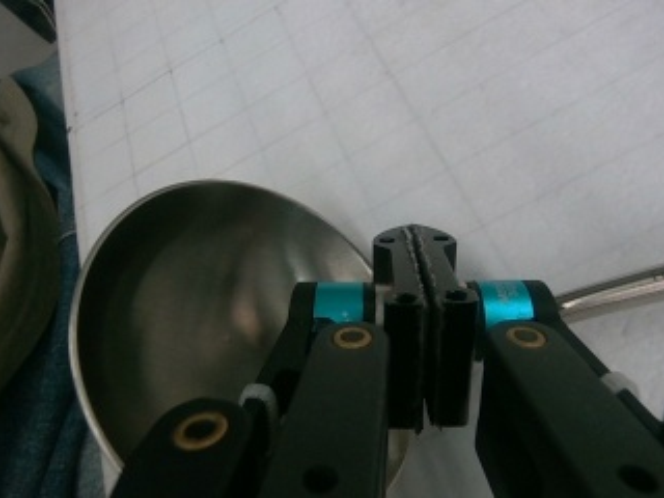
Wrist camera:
**I'd like the distance from the camera to the point at (536, 303). [inches] Just the number.**
2.9

**Is the point at (449, 295) nearer than 7 inches to the camera or not? Write 1 for yes and 0 for no.**
1

**depth from camera for the point at (320, 291)
[inches] Just the number.**
3.2

**I'm trying to figure out if the point at (443, 386) or the point at (225, 281) is closer to the camera. Which?**
point at (443, 386)

**What's the camera depth reading for the point at (507, 216) (inches)? Just the number.**
4.3

**depth from camera for the point at (347, 295)
[inches] Just the number.**
3.2

